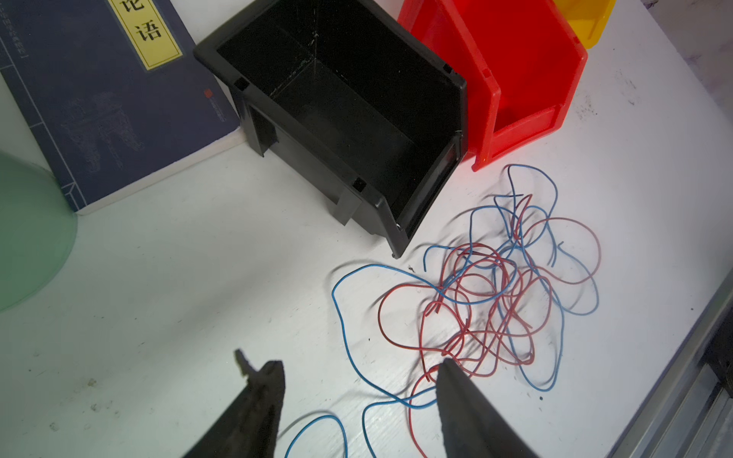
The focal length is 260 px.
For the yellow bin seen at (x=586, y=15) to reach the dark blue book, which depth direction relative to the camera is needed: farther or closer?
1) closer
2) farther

1)

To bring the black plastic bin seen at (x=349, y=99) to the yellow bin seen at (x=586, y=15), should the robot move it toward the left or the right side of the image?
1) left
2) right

2)

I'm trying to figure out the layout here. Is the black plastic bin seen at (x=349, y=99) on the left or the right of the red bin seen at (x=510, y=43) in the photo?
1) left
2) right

1)

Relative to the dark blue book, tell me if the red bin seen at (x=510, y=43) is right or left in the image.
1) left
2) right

2)

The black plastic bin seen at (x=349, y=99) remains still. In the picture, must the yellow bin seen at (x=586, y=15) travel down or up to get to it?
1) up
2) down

2)

